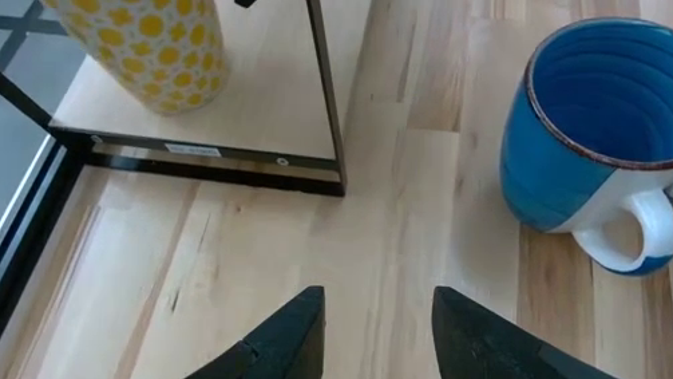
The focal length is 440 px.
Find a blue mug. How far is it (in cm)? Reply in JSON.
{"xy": [617, 115], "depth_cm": 24.2}
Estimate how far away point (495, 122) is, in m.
0.314
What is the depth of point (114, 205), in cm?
31.0
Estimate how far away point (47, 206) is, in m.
0.302
